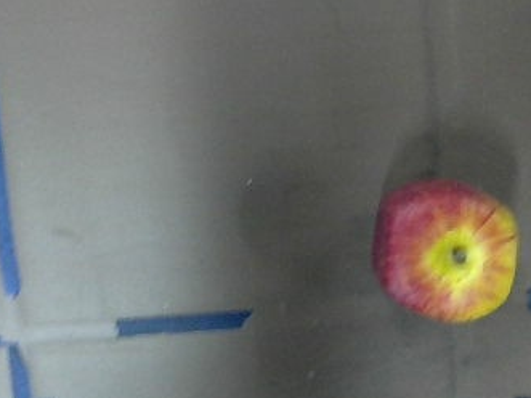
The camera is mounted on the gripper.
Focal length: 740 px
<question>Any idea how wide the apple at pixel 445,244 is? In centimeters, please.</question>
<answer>6.3 cm.</answer>
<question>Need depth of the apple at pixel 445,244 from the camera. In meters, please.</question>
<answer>0.336 m.</answer>
